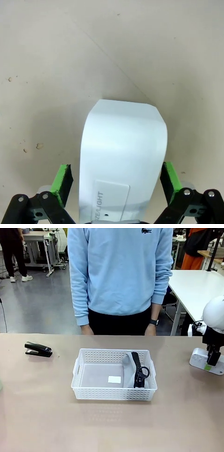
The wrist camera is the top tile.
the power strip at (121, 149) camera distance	90 mm
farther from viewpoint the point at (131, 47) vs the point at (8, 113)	the point at (8, 113)
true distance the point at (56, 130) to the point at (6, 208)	202 mm
